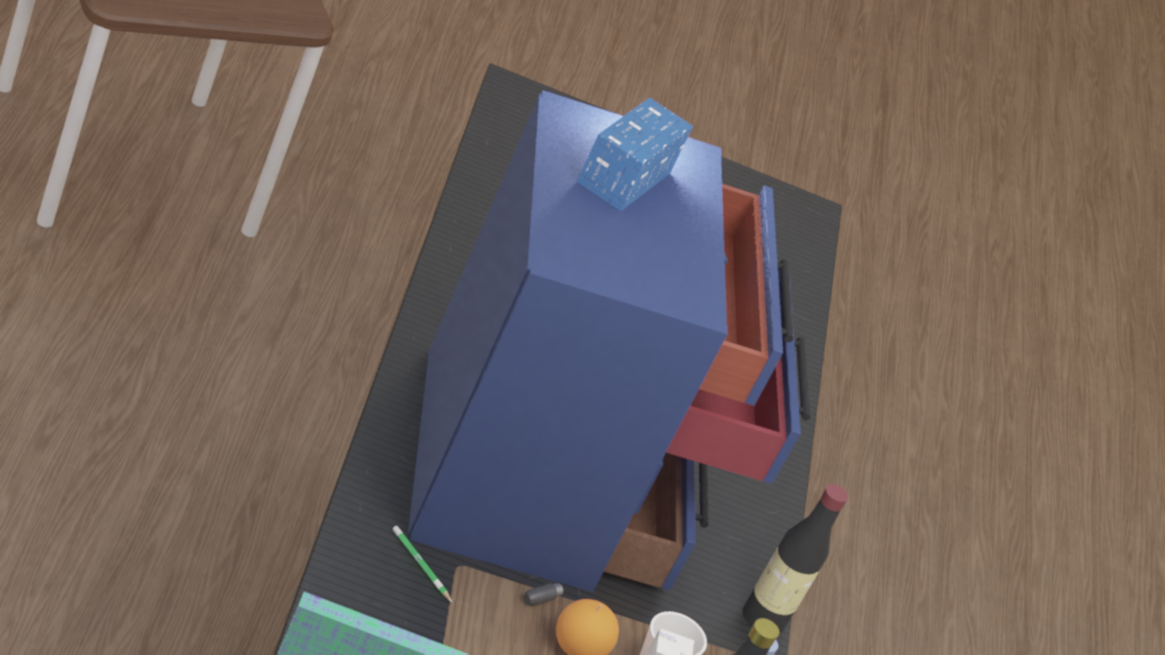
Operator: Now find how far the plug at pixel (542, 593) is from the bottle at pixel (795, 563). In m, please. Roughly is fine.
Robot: 0.3 metres
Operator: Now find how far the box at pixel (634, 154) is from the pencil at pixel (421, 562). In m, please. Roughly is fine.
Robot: 0.6 metres
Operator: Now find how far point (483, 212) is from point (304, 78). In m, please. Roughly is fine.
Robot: 0.8 metres
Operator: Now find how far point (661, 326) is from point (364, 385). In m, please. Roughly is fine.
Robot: 1.6 metres
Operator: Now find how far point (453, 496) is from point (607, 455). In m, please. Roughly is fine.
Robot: 0.2 metres
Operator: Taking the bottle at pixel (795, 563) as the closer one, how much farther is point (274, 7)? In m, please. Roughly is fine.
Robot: 1.2 metres
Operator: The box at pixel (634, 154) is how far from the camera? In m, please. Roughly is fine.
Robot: 3.0 metres
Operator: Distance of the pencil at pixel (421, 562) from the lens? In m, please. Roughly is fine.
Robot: 3.1 metres
